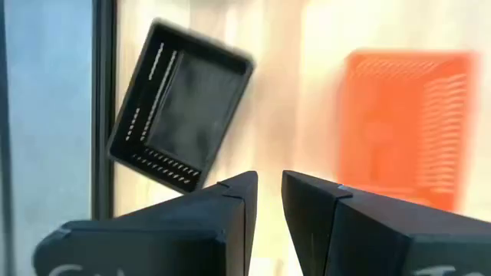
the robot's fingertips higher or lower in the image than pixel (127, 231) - higher
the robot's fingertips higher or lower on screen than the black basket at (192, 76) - lower
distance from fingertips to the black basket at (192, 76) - 8.7 in
